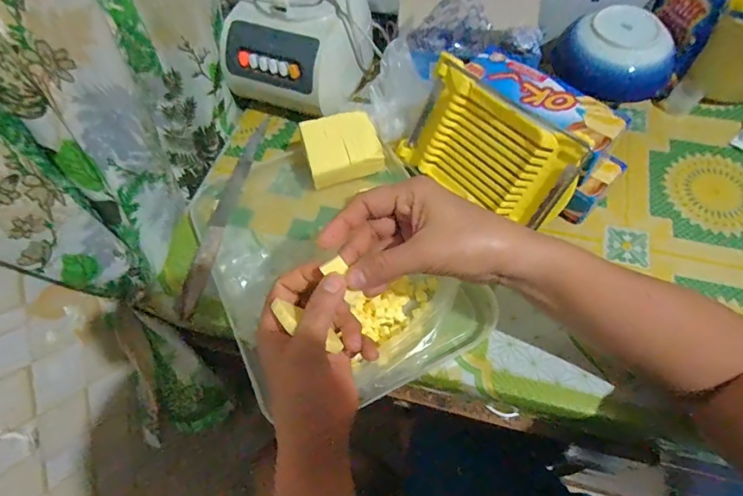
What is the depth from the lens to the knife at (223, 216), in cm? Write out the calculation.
Edge pixels: (265, 119), (183, 321)
Actual size parallel to the image plane ≈ 24.4 cm
Apparent size = √((265 − 183)² + (321 − 119)²) = 218 px
Focal length ≈ 420 px
Distance from the camera = focal length × actual size / apparent size = 420 × 24.4 / 218 = 47.0 cm
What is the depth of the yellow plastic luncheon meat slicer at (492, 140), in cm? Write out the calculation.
Edge pixels: (424, 108), (575, 188)
Actual size parallel to the image plane ≈ 18.3 cm
Apparent size = √((575 − 424)² + (188 − 108)²) = 171 px
Distance from the camera = focal length × actual size / apparent size = 420 × 18.3 / 171 = 44.9 cm
